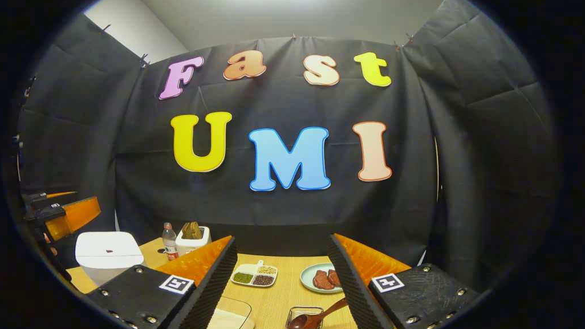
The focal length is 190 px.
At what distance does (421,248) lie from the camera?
2.254 ft

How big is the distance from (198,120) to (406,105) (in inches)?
42.54

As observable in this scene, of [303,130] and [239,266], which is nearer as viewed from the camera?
[239,266]

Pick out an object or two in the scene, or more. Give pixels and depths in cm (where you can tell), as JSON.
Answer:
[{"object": "rice container", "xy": [228, 326]}, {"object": "wooden table", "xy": [281, 306]}, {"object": "rice cooker", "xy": [107, 252]}, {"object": "divided dish", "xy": [255, 276], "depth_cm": 55.0}]

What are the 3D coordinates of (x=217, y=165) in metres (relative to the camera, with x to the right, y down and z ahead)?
(-0.341, 0.007, 0.787)

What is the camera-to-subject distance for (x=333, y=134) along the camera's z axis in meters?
0.815

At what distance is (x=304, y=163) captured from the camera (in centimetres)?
80.6

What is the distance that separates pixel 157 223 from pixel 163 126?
0.607 meters

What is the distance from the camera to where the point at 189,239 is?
0.531 metres

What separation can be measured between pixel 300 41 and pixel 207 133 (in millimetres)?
815

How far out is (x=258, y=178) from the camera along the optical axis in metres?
0.800

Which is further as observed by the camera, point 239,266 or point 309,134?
point 309,134

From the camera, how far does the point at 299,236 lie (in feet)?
2.523

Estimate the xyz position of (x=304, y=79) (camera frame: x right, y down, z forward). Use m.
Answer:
(0.068, -0.487, 0.836)

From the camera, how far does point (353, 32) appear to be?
1.721 m

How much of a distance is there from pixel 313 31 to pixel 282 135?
2190 millimetres

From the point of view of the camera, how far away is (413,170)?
75.3 centimetres
